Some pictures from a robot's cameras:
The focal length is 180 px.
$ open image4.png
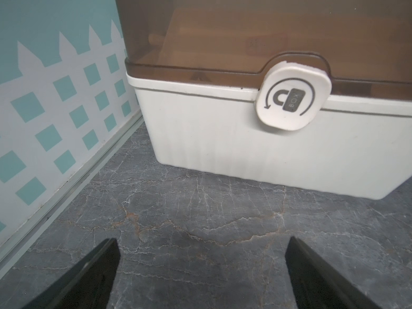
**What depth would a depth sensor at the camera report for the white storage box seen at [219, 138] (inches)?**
7.5

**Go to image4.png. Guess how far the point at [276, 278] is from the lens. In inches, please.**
6.9

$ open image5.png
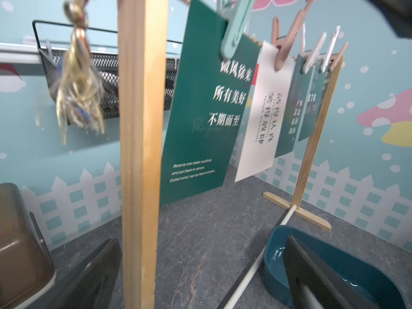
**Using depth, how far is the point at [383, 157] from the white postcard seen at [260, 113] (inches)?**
22.2

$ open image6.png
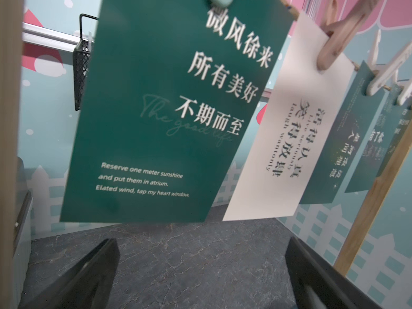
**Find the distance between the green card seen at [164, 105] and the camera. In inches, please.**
3.9

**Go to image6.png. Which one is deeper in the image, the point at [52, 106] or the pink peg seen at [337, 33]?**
point at [52, 106]

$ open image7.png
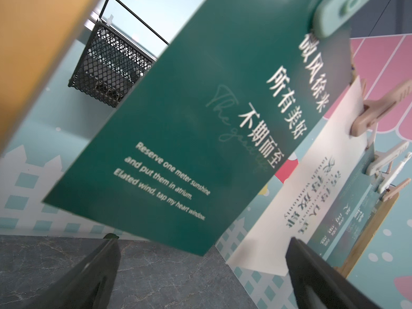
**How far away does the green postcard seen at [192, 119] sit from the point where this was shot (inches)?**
3.2

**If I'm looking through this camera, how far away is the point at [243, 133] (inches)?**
4.0

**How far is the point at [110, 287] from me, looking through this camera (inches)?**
3.5

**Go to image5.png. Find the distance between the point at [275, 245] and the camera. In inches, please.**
18.7

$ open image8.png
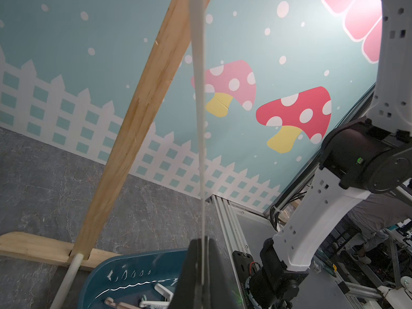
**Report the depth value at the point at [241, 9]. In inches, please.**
16.2

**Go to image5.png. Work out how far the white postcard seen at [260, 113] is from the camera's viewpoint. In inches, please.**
8.8

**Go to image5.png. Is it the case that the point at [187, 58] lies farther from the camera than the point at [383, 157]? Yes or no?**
No

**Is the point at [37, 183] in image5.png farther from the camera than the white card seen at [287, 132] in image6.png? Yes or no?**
Yes

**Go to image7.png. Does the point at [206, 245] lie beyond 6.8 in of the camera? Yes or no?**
No

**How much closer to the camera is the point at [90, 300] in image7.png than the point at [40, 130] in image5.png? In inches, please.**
11.9

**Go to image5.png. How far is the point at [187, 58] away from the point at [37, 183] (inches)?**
19.4

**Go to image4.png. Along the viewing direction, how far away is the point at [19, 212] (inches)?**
9.7

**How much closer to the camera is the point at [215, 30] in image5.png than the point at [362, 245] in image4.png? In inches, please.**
3.0

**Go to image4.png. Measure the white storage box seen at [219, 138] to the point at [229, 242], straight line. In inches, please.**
4.2

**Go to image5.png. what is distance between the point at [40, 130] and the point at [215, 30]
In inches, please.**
17.9

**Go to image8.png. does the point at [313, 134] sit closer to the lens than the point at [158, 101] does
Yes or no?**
No

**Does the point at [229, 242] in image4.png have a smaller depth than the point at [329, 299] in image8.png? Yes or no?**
Yes

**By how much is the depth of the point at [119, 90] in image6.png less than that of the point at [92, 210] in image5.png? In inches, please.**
16.9

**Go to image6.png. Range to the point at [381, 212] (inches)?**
19.4

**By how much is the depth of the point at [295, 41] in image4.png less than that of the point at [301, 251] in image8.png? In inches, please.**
8.3

